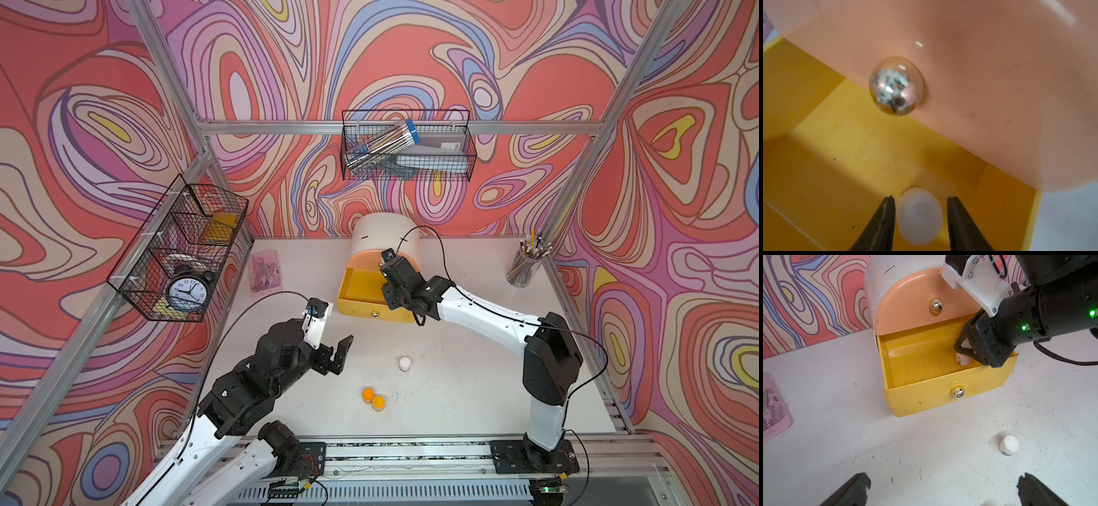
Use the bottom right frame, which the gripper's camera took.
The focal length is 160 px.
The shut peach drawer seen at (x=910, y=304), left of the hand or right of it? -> left
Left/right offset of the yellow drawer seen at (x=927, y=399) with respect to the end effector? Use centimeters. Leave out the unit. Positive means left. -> +2.4
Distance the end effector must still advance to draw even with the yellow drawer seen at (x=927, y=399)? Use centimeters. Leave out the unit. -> 17.4
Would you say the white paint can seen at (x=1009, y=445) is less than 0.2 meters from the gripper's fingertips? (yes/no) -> no
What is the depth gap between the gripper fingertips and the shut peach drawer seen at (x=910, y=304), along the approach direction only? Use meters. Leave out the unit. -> 0.231
